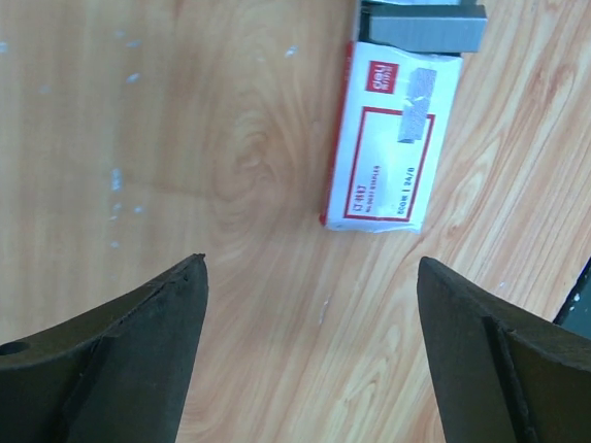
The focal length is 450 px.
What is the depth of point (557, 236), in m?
0.201
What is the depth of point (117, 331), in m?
0.083
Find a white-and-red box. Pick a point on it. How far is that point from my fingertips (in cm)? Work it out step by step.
Where the fingertips would meet: at (311, 264), depth ≈ 14.9 cm
White-and-red box: at (399, 83), depth ≈ 15.0 cm
Ahead = object depth - fingertip depth = 15.0 - 14.9 = 0.1 cm
Right of the fingertips ≈ 3.0 cm
Down from the fingertips ≈ -6.1 cm
Total distance = sqrt(ahead^2 + right^2 + down^2) = sqrt(0.1^2 + 3.0^2 + (-6.1)^2) = 6.8 cm
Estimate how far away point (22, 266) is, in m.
0.172
